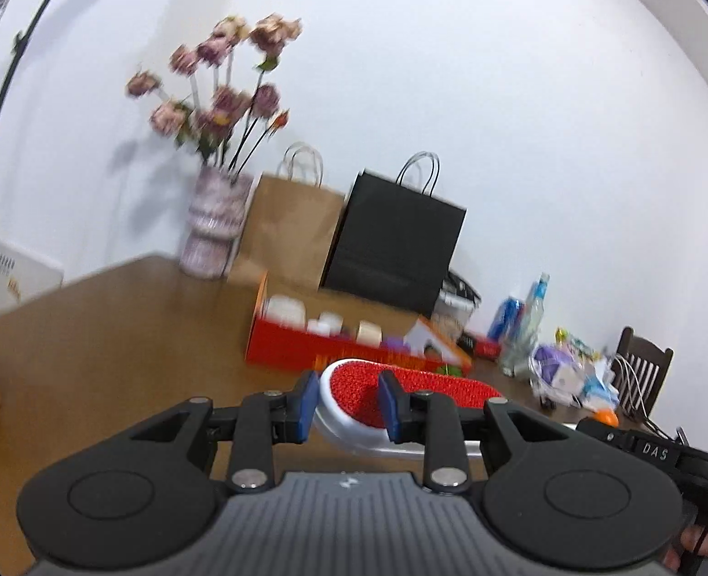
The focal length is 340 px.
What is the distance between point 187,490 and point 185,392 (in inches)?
11.96

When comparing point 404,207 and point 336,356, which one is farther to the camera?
point 404,207

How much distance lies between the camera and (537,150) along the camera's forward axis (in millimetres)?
805

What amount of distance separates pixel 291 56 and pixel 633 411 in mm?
1352

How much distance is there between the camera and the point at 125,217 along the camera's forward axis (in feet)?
2.452

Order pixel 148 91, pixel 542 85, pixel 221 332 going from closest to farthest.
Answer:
pixel 221 332 < pixel 148 91 < pixel 542 85

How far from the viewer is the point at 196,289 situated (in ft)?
2.006

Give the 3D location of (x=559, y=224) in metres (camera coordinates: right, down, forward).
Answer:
(0.606, -0.189, 0.861)

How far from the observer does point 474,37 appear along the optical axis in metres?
0.717

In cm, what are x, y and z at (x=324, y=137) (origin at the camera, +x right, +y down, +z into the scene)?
(-7.0, -36.1, 75.7)

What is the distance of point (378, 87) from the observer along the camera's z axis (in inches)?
29.07

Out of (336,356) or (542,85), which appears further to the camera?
(542,85)

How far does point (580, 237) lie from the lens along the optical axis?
87.6cm

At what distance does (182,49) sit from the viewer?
507 millimetres

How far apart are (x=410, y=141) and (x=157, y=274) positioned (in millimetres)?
652

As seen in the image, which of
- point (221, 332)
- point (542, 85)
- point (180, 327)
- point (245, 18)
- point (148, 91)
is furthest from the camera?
point (542, 85)

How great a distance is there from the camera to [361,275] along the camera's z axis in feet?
2.397

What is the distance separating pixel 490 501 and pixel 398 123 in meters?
0.844

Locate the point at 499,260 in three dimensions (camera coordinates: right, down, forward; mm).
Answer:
(398, -75, 870)

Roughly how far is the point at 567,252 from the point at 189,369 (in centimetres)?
101.2

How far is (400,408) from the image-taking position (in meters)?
0.107

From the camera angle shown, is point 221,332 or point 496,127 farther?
point 496,127

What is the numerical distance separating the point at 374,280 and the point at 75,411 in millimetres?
612
